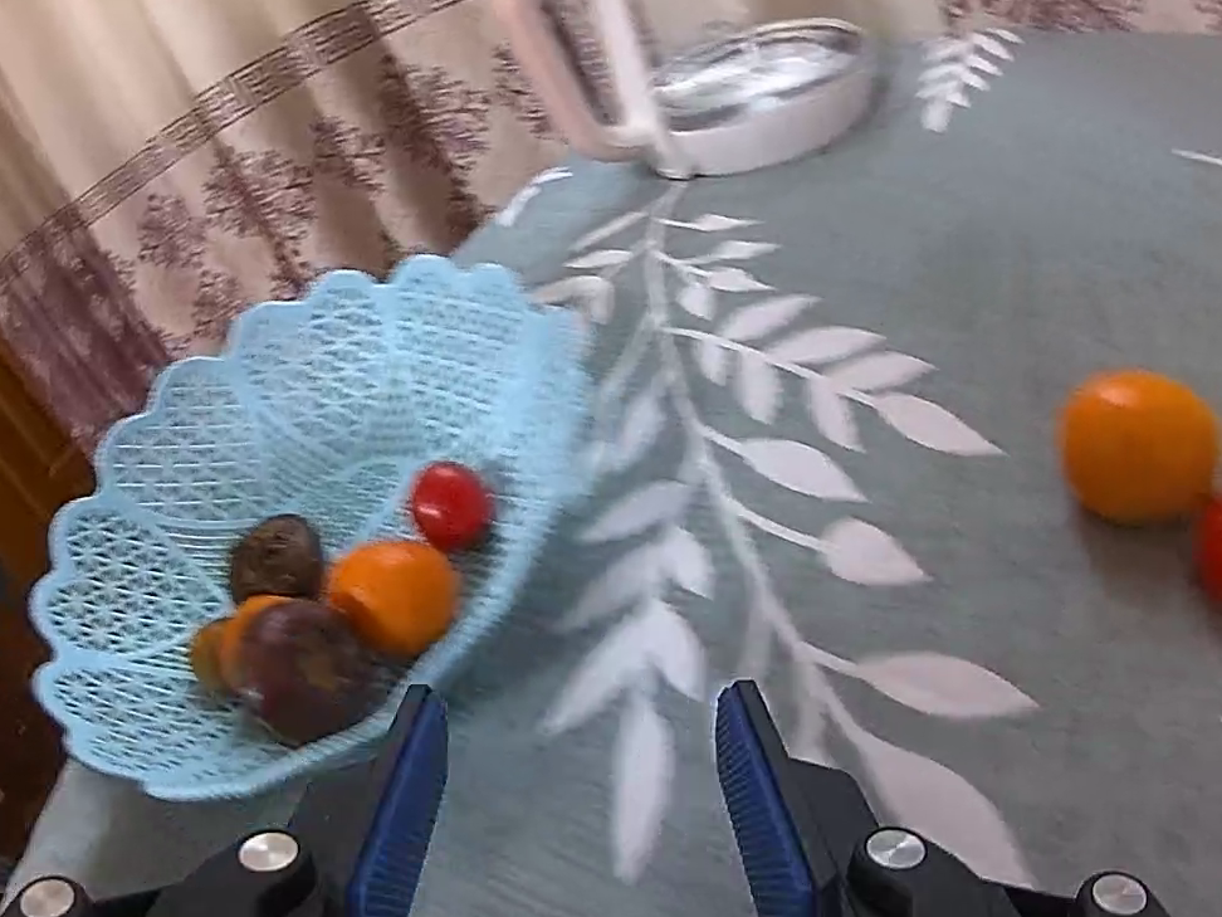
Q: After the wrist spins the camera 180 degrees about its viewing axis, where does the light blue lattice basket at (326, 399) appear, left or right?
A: Right.
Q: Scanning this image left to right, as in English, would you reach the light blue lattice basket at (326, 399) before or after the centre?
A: Before.
